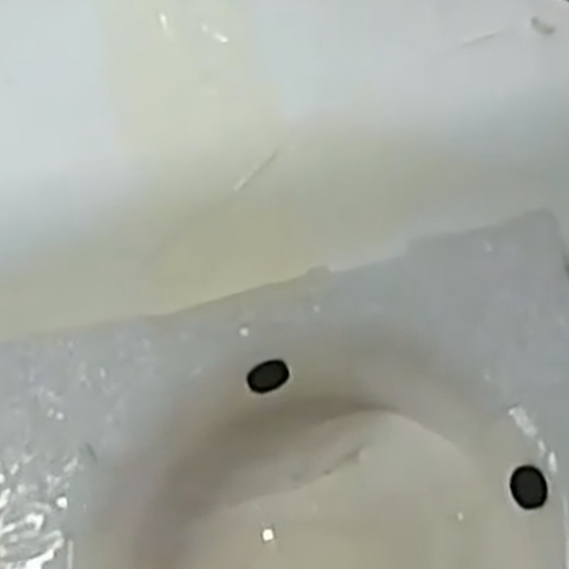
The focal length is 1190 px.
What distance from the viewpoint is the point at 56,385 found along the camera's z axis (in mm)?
281

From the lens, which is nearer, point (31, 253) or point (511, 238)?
point (511, 238)

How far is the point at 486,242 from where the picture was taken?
29.4cm

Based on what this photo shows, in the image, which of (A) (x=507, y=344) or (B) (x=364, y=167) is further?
(B) (x=364, y=167)

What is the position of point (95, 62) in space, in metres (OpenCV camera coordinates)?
(-0.056, -0.065, 0.359)

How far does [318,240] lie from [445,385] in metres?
0.071

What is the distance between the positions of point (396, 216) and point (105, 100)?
92 mm

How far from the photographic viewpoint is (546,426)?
0.899 ft

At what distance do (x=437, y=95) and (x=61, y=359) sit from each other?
141mm

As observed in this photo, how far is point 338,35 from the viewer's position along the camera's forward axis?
36.4cm

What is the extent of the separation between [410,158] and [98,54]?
9.8 cm

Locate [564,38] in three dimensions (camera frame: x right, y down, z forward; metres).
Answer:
(0.084, -0.073, 0.360)

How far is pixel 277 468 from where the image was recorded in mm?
308

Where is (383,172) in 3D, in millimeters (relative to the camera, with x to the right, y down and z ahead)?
(29, -32, 344)

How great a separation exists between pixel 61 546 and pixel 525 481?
0.109 meters

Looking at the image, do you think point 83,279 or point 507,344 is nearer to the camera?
point 507,344

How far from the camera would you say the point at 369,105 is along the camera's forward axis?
35.4 cm

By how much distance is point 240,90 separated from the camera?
0.357m

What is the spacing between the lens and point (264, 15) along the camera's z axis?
0.367 metres

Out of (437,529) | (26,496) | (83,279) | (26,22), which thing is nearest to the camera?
(26,496)

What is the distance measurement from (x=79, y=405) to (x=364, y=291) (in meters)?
0.074

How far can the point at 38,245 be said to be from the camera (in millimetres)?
335

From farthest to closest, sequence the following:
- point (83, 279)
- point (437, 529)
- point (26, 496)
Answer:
point (83, 279), point (437, 529), point (26, 496)
